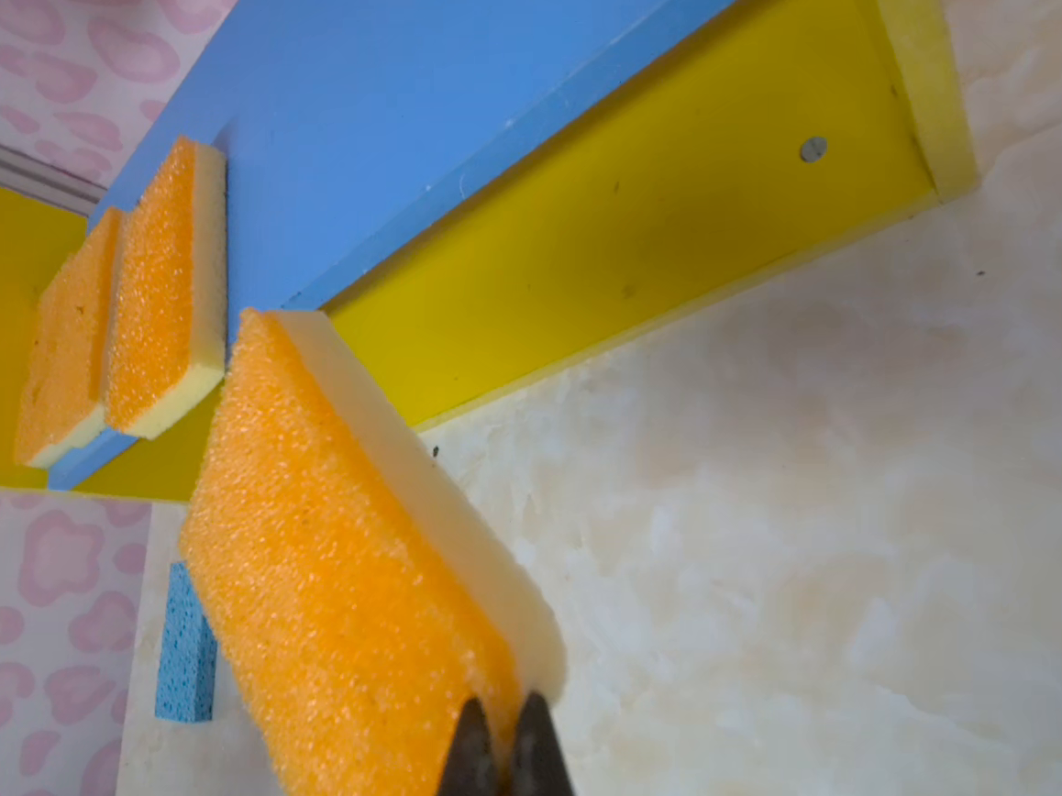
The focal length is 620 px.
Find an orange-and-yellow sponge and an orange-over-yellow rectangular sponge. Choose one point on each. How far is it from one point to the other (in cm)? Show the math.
Orange-and-yellow sponge: at (170, 336), depth ≈ 25.5 cm
Orange-over-yellow rectangular sponge: at (378, 614), depth ≈ 10.5 cm
Offset in the image plane ≈ 12.8 cm
Depth offset = 25.5 − 10.5 = 15.0 cm
Total distance = √(offset in the image plane² + depth offset²) = √(12.8² + 15.0²) = 19.7 cm
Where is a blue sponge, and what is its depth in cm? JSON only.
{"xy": [188, 645], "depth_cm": 50.7}
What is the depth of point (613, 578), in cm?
27.8
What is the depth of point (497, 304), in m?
0.344
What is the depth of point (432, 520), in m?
0.108
